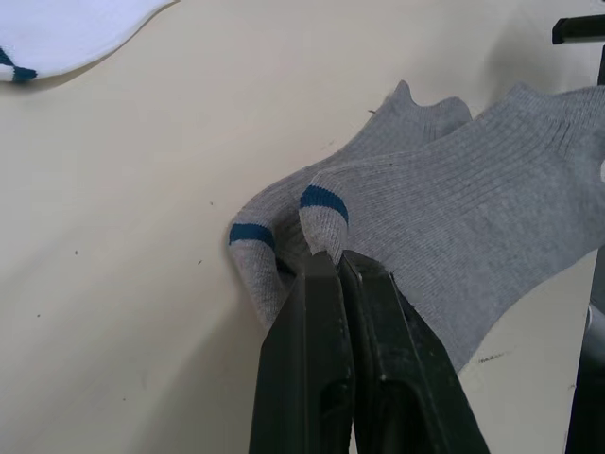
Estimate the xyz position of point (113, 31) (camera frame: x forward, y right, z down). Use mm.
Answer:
(199, -102, -103)

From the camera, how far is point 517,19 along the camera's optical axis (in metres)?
0.386

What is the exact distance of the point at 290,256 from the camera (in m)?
0.134

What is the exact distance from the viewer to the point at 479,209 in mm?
160

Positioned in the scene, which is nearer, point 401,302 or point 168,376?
point 401,302

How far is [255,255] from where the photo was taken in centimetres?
12.9

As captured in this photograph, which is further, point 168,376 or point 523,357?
point 523,357

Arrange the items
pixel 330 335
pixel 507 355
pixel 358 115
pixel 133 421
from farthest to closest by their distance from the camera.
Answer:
pixel 358 115 > pixel 507 355 > pixel 133 421 > pixel 330 335

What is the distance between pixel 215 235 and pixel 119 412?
0.221 feet

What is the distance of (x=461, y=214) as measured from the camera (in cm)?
15.6

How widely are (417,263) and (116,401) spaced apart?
110 millimetres

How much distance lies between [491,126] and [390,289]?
0.450 feet

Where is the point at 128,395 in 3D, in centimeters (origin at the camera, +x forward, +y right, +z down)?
(11.8, -5.6, 5.4)

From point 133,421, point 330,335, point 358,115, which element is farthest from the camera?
point 358,115

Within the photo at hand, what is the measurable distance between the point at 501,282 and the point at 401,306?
11.0 cm

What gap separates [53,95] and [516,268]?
0.222 metres

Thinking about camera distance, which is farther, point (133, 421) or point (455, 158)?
point (455, 158)

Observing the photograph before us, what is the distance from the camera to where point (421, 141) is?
7.33 inches

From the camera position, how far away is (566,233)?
0.179m

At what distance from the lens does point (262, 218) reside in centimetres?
14.0

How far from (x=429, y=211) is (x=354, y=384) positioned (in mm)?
106

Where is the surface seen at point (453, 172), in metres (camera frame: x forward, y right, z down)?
(0.163, 0.065, -0.023)

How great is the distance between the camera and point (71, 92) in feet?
0.570
